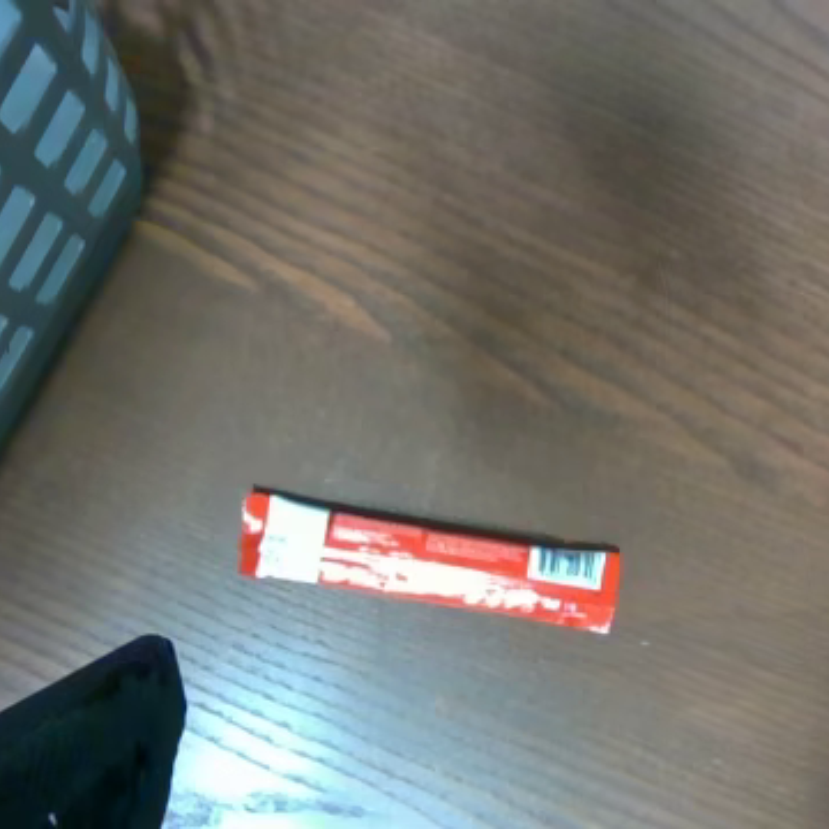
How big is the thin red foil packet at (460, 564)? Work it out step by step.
True size ≈ 15.9 cm
Opposite edges: (243, 530), (616, 590)
Size in the image = √((616 - 243)² + (590 - 530)²) = 378 px
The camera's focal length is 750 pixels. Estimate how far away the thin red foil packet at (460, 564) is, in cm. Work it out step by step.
Distance from the camera = focal length · true size / size in the image = 750 · 15.9 / 378 = 31.5 cm
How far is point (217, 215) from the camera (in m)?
0.327
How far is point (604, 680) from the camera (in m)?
0.319
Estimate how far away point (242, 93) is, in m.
0.336
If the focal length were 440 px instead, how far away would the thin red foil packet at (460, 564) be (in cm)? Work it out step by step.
Distance from the camera = focal length · true size / size in the image = 440 · 15.9 / 378 = 18.5 cm
